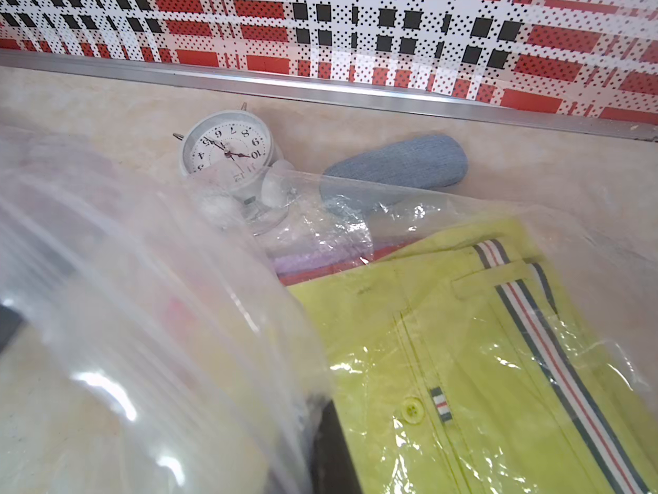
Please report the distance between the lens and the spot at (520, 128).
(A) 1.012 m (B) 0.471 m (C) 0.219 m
(B)
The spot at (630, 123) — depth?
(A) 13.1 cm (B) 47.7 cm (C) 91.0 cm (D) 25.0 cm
(B)
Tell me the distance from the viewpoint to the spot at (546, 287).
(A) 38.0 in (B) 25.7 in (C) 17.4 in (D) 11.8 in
(D)
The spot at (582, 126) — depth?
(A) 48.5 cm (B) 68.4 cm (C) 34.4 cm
(A)
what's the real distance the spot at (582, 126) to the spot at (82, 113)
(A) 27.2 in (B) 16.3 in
(A)
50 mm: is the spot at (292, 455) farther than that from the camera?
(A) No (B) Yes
(B)
